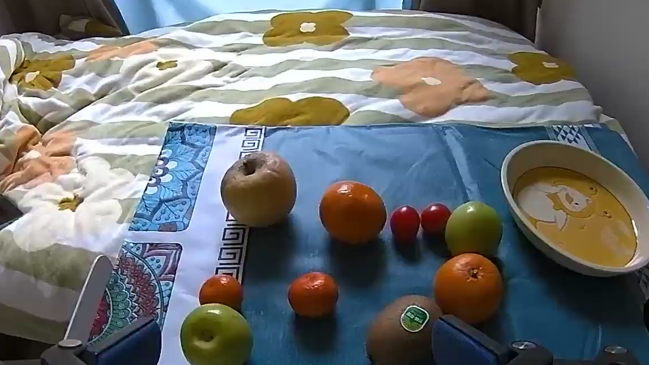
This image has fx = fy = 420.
- Numbering the items starting from the image's right edge, which gets number 1, the kiwi or the yellowish apple?
= the kiwi
- If I put my fingers on the left side of the kiwi, from the camera's view, are they between the kiwi and the yellowish apple?
= yes
